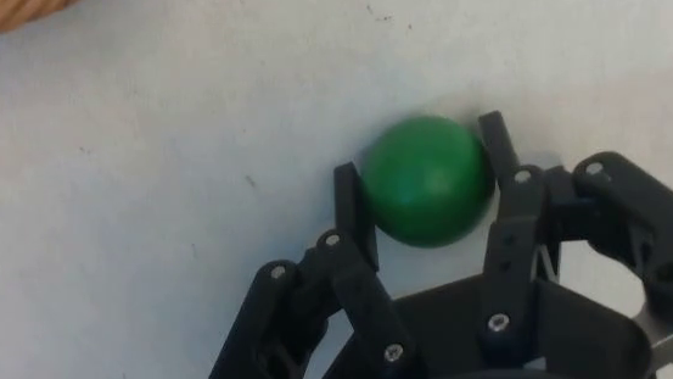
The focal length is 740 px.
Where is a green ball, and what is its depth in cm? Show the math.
Position in the image: (424, 180)
Opposite edges: (368, 203), (487, 159)
Span in pixels = √((487 - 368)² + (203 - 159)²) = 127 px
True span ≈ 3.9 cm
Distance = focal length · true span / span in pixels = 740 · 3.9 / 127 = 22.7 cm
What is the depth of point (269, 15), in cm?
23.1
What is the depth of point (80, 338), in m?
0.303
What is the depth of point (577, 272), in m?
0.298
